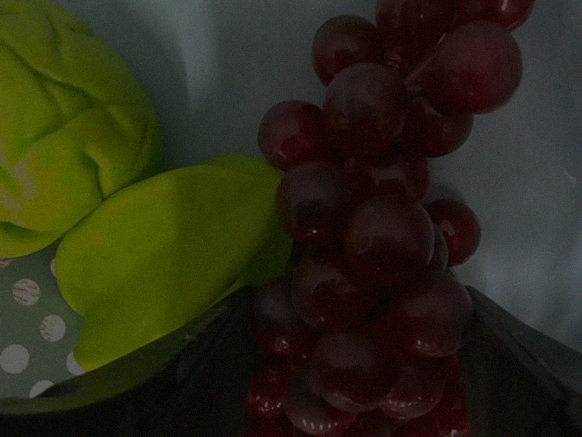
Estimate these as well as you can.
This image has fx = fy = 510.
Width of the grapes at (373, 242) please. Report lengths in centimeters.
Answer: 2.1
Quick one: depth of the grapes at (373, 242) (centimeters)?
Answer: 11.0
